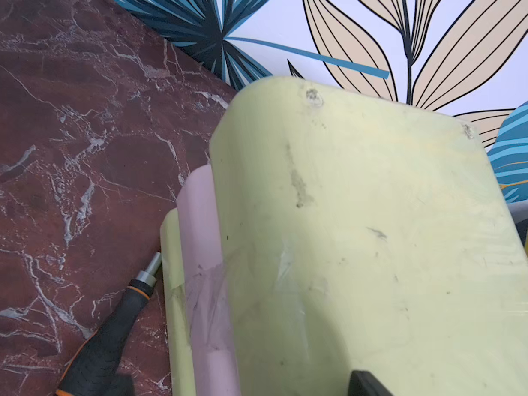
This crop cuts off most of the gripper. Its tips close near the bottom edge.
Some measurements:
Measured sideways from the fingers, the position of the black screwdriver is 0.114 m left.
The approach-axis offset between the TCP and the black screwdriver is 0.110 m.
